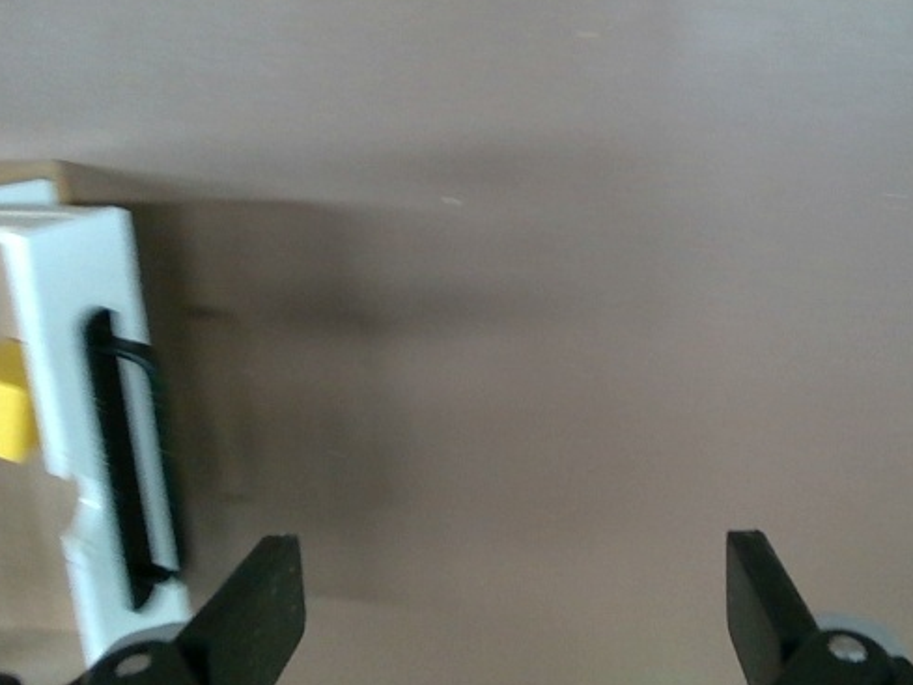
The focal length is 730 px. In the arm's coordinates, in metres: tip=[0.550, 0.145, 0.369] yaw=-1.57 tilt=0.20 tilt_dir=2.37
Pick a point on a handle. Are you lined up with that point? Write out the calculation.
Handle: pixel (103, 348)
Going straight down, the gripper lands at: (615, 230)
Error right in the image ≈ -0.286 m
Error up in the image ≈ -0.043 m
Image right, in the arm's axes = (cos(yaw), sin(yaw)) = (cos(-1.57), sin(-1.57)) = (0.001, -1.000)
Image up, in the arm's axes = (-sin(yaw), cos(yaw)) = (1.000, 0.001)
Move = error right × image right + error up × image up = -0.286 × (0.001, -1.000) + (-0.043) × (1.000, 0.001) = (-0.043, 0.286) m
Goal = tip + move = (0.550, 0.145) + (-0.043, 0.286) = (0.507, 0.431) m
Distance to move = √((-0.043)² + 0.286²) = 0.289 m
Lined up (within 0.02 m)? 0.289 ≥ 0.02, so no
